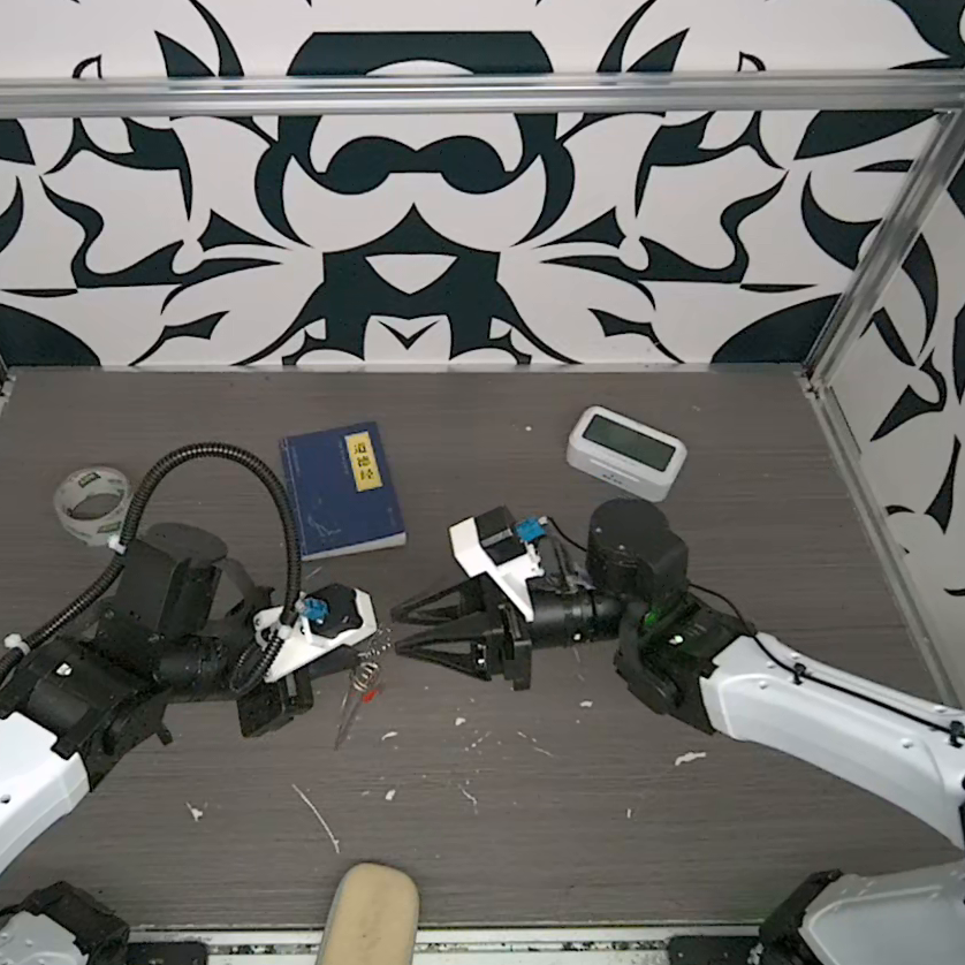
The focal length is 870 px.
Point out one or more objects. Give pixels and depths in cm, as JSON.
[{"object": "blue book", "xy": [340, 476], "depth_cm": 110.7}, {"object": "white digital clock", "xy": [648, 461], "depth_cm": 107.5}]
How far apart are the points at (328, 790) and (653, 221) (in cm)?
78.0
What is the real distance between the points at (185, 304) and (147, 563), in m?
0.682
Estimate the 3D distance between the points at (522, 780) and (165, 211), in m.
0.772
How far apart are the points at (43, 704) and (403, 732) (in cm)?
45.9
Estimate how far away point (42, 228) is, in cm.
108.8
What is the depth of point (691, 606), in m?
0.677
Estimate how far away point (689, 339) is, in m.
1.240
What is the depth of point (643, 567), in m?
0.619
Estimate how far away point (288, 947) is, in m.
0.786
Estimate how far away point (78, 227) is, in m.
1.091
